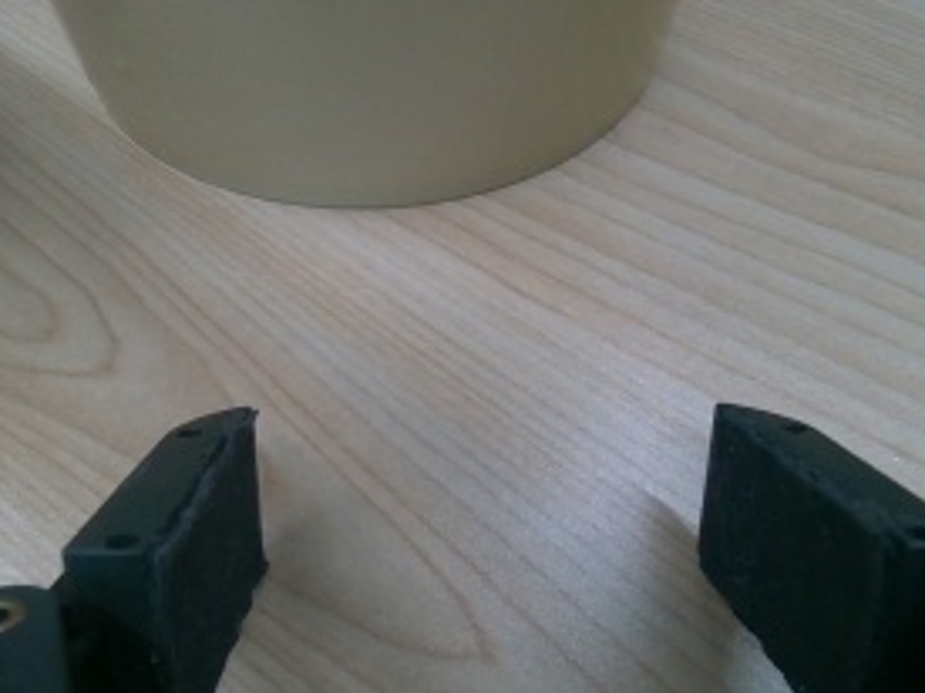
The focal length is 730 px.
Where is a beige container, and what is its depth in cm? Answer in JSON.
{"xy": [317, 102], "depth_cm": 12.0}
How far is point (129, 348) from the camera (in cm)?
12.4
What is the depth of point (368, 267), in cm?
13.3
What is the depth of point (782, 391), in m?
0.119
